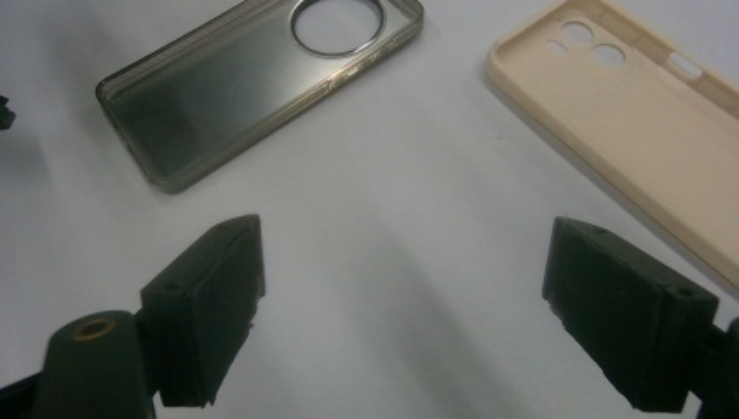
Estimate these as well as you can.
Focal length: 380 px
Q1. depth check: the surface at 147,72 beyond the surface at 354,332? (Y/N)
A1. Y.

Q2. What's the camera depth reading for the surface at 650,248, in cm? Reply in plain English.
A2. Along the camera's viewing axis, the surface at 650,248 is 15.9 cm out.

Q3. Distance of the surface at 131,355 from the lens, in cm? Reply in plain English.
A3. Measured from the camera, the surface at 131,355 is 5.4 cm away.

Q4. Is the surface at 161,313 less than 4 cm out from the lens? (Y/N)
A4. N.

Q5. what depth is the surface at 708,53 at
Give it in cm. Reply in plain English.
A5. The distance from the camera to the surface at 708,53 is 19.8 cm.

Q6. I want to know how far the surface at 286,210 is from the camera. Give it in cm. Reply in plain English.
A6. Looking through the camera, the surface at 286,210 is about 17.1 cm away.

